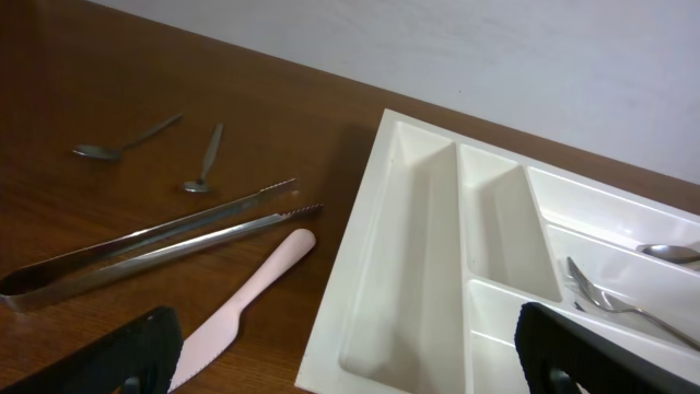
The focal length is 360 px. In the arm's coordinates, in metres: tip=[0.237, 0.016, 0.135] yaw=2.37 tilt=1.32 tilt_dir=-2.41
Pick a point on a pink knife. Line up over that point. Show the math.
Pink knife: pixel (210, 339)
Spot straight below the gripper: below the picture
Offset right in the picture ≈ -0.054 m
Offset up in the picture ≈ 0.060 m
Picture right, in the arm's axes = (cos(yaw), sin(yaw)) = (cos(2.37), sin(2.37)) = (-0.717, 0.697)
Picture up, in the arm's axes = (-sin(yaw), cos(yaw)) = (-0.697, -0.717)
Move = offset right · picture right + offset up · picture up = -0.054 · (-0.717, 0.697) + 0.060 · (-0.697, -0.717) = (-0.003, -0.081) m
Goal = tip + move = (0.237, 0.016) + (-0.003, -0.081) = (0.234, -0.065) m
Length of the move = √((-0.003)² + (-0.081)²) = 0.081 m
Lined up to begin with (within 0.02 m)? 0.081 ≥ 0.02, so no
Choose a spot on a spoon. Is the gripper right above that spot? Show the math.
Spoon: pixel (89, 151)
Spot straight below the gripper: below the picture
Offset right in the picture ≈ -0.208 m
Offset up in the picture ≈ 0.219 m
Picture right, in the arm's axes = (cos(yaw), sin(yaw)) = (cos(2.37), sin(2.37)) = (-0.717, 0.697)
Picture up, in the arm's axes = (-sin(yaw), cos(yaw)) = (-0.697, -0.717)
Move = offset right · picture right + offset up · picture up = -0.208 · (-0.717, 0.697) + 0.219 · (-0.697, -0.717) = (-0.004, -0.302) m
Goal = tip + move = (0.237, 0.016) + (-0.004, -0.302) = (0.233, -0.286) m
Length of the move = √((-0.004)² + (-0.302)²) = 0.302 m
Lined up (within 0.02 m)? 0.302 ≥ 0.02, so no
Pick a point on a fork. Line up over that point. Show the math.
Fork: pixel (604, 300)
Spot straight below the gripper: below the picture
Offset right in the picture ≈ 0.292 m
Offset up in the picture ≈ 0.144 m
Picture right, in the arm's axes = (cos(yaw), sin(yaw)) = (cos(2.37), sin(2.37)) = (-0.717, 0.697)
Picture up, in the arm's axes = (-sin(yaw), cos(yaw)) = (-0.697, -0.717)
Move = offset right · picture right + offset up · picture up = 0.292 · (-0.717, 0.697) + 0.144 · (-0.697, -0.717) = (-0.310, 0.100) m
Goal = tip + move = (0.237, 0.016) + (-0.310, 0.100) = (-0.073, 0.116) m
Length of the move = √((-0.310)² + 0.100²) = 0.326 m
Lined up to begin with (within 0.02 m)? 0.326 ≥ 0.02, so no
